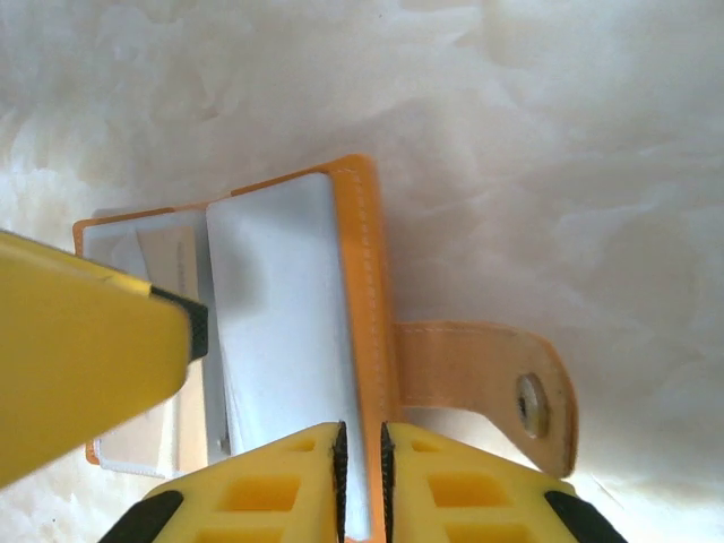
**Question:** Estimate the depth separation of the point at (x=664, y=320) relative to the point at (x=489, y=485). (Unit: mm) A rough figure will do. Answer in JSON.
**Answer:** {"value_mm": 32}

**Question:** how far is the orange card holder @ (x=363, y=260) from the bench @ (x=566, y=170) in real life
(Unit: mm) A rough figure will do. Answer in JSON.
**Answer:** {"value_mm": 54}

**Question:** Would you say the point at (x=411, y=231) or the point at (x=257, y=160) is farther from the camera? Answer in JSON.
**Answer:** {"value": "point at (x=257, y=160)"}

